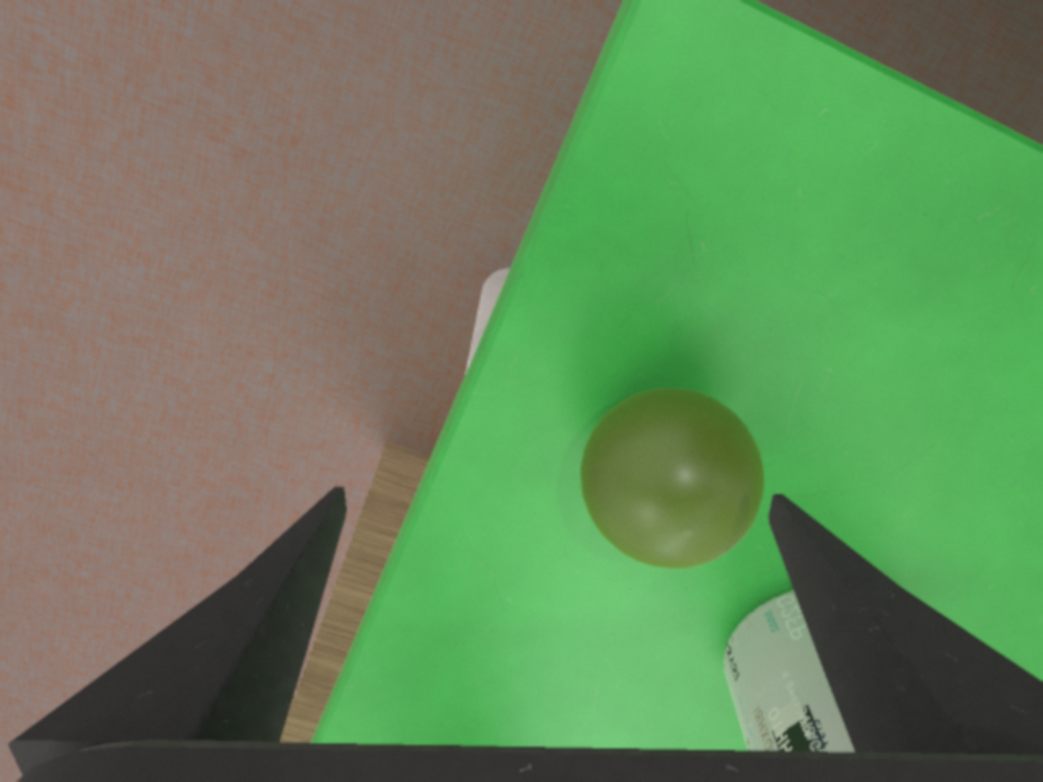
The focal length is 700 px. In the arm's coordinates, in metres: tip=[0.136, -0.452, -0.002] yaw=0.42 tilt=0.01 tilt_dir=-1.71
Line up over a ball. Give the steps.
Ball: at (672, 478)
Going straight down, the gripper lands at: (551, 384)
Error right in the image ≈ 0.032 m
Error up in the image ≈ -0.002 m
Image right, in the arm's axes = (cos(yaw), sin(yaw)) = (cos(0.42), sin(0.42)) = (0.913, 0.408)
Image up, in the arm's axes = (-sin(yaw), cos(yaw)) = (-0.408, 0.913)
Move = error right * image right + error up * image up = 0.032 * (0.913, 0.408) + (-0.002) * (-0.408, 0.913) = (0.030, 0.011) m
Target = tip + move = (0.136, -0.452) + (0.030, 0.011) = (0.166, -0.441) m
Distance to move = sqrt(0.030^2 + 0.011^2) = 0.032 m
Lined up before the move (within 0.02 m)? 0.032 >= 0.02, so no
